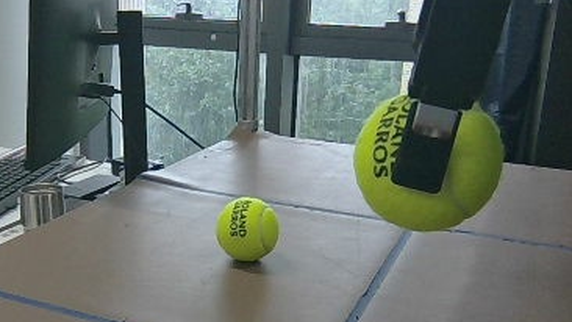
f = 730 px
In camera coordinates, the yellow-green tennis ball near <249, 224> has a depth of 77 centimetres.
The width of the yellow-green tennis ball near <249, 224> is 7 centimetres.
